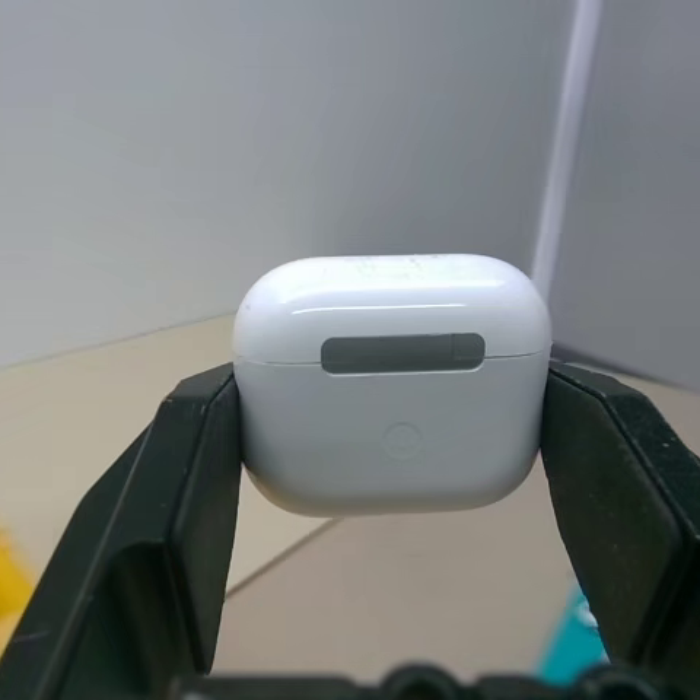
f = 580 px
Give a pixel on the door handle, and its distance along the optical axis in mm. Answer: I can't find the door handle in this picture.
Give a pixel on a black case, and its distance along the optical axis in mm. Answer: I can't see the black case here.
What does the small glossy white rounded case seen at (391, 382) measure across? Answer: approximately 47mm
